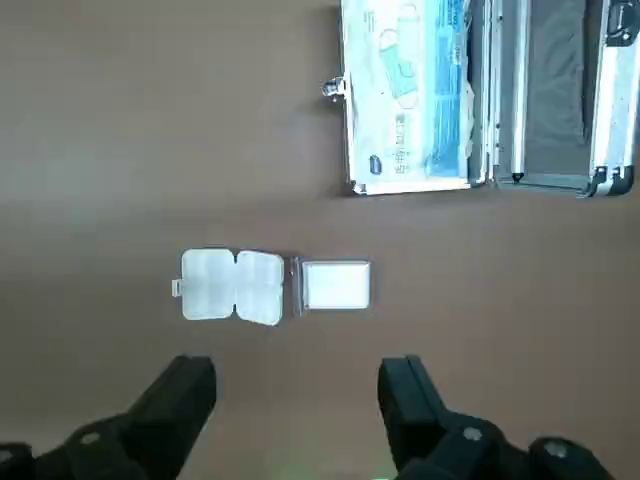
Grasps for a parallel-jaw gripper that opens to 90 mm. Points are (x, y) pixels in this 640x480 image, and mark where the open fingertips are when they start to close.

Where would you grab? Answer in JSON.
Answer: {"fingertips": [[334, 254], [334, 309]]}

